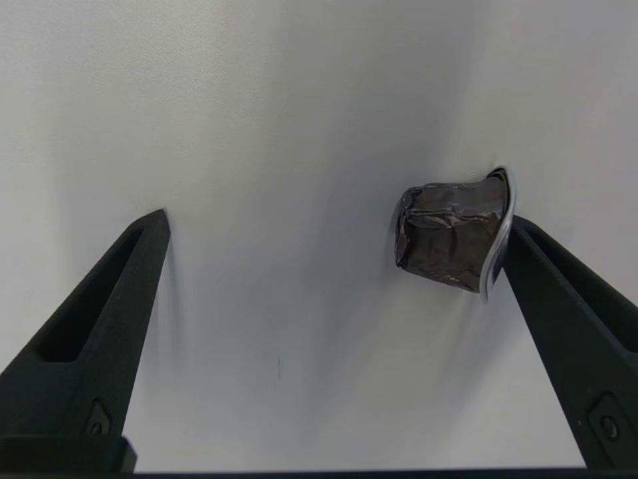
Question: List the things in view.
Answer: Coffee capsule, two black gripper fingers, pale surface

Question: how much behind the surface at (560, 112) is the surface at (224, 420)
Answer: 5.9 cm.

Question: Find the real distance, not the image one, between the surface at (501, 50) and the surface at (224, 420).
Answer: 16.0 cm or so.

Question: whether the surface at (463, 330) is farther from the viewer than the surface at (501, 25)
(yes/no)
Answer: Yes

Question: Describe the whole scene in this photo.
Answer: A crumpled, dark brown coffee capsule with a silvery rim lies on its side on a plain, pale surface. Two black gripper fingers reach in from the left and right edges, and the capsule is by the tip of the right one. Soft shadows fall across the otherwise empty surface.

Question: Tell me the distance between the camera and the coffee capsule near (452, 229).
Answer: Its depth is about 10.9 cm.

